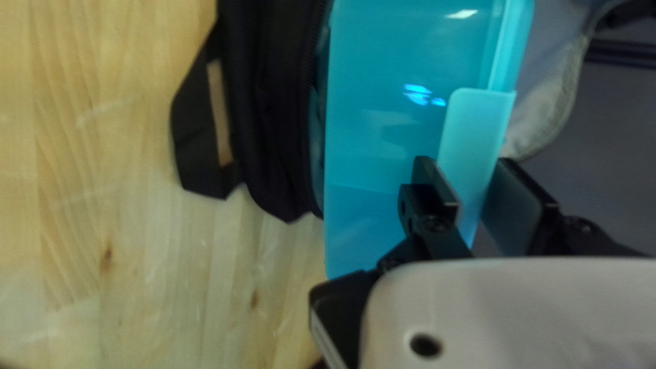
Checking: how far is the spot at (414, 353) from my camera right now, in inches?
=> 2.5 inches
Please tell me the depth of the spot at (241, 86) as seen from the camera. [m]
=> 0.244 meters
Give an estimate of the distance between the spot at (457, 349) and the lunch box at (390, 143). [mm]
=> 107 millimeters
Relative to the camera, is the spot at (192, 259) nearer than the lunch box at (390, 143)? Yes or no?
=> no
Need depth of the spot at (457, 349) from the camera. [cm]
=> 6.2 centimeters
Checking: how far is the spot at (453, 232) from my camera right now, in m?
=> 0.110 meters
